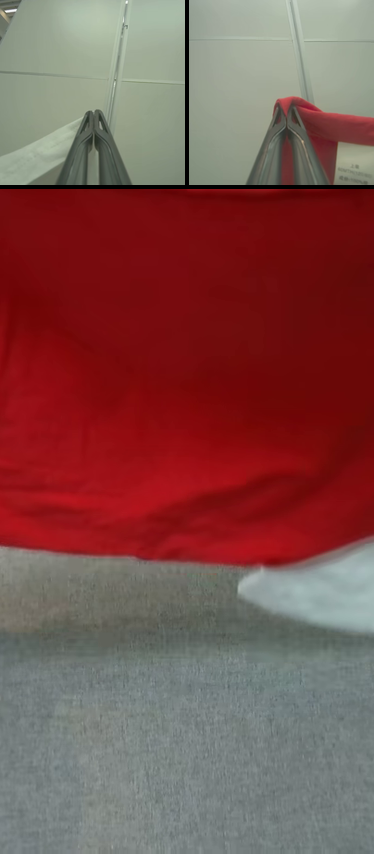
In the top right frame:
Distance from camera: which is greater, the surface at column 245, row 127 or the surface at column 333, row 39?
the surface at column 333, row 39
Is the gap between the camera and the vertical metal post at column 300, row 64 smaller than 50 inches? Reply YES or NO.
YES
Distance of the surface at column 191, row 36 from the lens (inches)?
24.0 inches
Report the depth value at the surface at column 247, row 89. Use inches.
24.6 inches
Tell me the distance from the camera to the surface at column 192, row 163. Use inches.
20.3 inches
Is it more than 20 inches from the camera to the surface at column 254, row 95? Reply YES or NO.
YES
